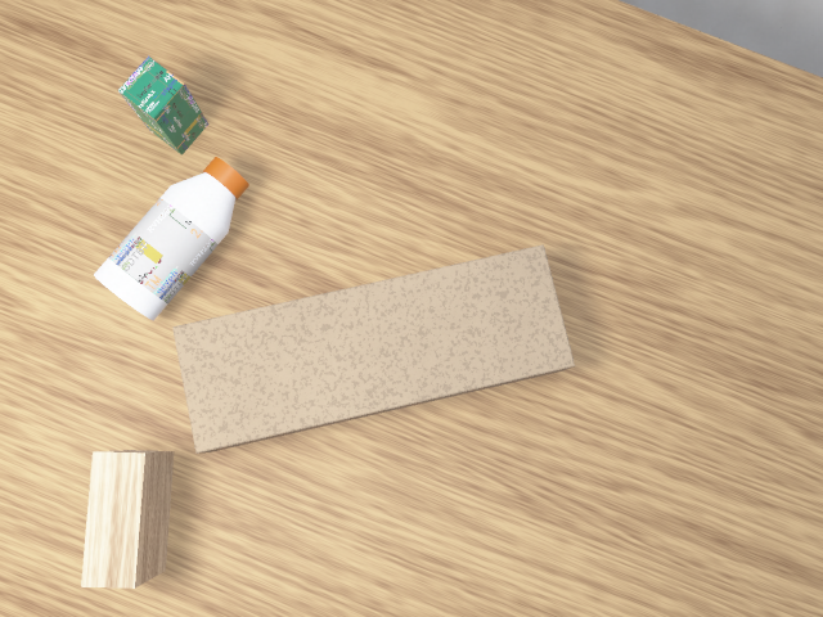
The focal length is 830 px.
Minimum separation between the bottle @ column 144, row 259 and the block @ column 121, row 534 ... 8.7 centimeters
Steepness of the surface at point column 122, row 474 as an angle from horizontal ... 0°
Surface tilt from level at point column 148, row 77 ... 0°
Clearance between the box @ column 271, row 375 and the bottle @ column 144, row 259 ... 1.9 centimeters
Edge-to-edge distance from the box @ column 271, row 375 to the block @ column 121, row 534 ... 2.4 centimeters
